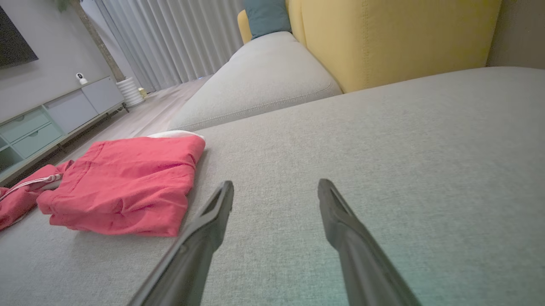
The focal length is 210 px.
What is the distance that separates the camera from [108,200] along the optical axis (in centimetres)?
19.5

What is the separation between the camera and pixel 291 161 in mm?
238

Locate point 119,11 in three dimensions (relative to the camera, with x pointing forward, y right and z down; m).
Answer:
(2.972, -2.264, -2.353)

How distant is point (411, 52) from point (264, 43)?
1366mm

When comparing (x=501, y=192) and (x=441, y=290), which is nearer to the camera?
(x=441, y=290)

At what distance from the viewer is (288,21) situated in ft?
7.500

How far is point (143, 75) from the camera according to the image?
3509 millimetres

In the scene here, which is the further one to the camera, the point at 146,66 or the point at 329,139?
the point at 146,66

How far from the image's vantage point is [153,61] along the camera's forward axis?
11.150ft

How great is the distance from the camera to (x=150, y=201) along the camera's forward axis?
197 millimetres

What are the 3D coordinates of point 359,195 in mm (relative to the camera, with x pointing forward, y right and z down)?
(179, 75, 22)

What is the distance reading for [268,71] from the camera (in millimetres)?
724

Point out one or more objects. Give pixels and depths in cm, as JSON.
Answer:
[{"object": "low cabinet", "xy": [51, 119], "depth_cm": 186.3}]

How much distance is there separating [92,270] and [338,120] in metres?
0.324

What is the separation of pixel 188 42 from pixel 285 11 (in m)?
1.791

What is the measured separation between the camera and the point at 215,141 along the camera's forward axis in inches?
13.43

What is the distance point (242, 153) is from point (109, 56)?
376.9 centimetres

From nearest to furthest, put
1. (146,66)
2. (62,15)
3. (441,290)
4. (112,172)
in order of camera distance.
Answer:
(441,290), (112,172), (62,15), (146,66)
